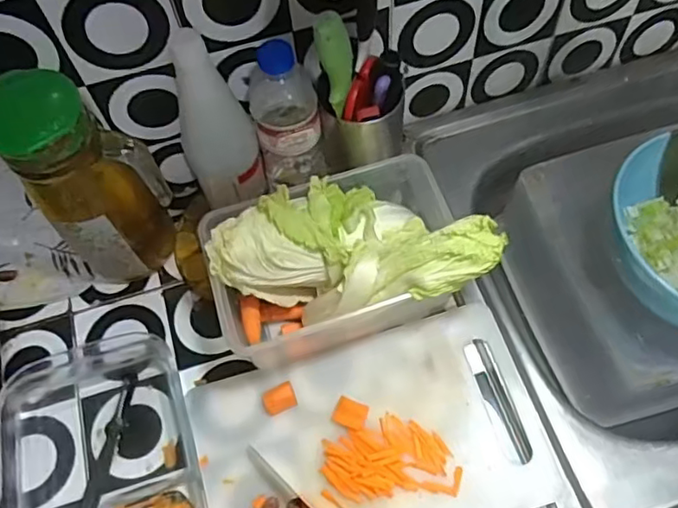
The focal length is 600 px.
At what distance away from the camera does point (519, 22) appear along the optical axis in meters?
0.65

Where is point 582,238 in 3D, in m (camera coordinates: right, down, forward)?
(0.252, -0.017, 0.619)

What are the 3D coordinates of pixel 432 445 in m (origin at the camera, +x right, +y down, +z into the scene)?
(0.087, 0.177, 0.555)

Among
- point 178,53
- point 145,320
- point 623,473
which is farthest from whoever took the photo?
point 145,320

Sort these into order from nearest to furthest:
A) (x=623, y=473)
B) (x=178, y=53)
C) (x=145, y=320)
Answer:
(x=178, y=53)
(x=623, y=473)
(x=145, y=320)

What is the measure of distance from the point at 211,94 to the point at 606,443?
483 mm

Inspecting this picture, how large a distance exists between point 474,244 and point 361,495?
24.7 centimetres

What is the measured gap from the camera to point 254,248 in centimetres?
54.0

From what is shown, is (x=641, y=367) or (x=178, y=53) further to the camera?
(x=641, y=367)

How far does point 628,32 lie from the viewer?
0.71m

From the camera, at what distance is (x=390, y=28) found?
602mm

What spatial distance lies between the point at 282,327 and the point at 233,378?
0.234 ft

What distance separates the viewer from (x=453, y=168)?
2.322 feet

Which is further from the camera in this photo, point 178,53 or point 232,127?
point 232,127

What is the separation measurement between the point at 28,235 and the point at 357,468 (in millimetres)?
448

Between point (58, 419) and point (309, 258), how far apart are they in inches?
11.61

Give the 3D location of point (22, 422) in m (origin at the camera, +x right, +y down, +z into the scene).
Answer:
(-0.303, 0.162, 0.573)

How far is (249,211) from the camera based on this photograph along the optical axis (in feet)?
1.81

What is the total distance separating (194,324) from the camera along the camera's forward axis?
639mm

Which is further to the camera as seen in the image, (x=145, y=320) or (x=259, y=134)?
(x=145, y=320)

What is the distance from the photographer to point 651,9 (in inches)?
27.38

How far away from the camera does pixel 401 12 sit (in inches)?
23.22

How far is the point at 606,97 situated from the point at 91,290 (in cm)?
64.8
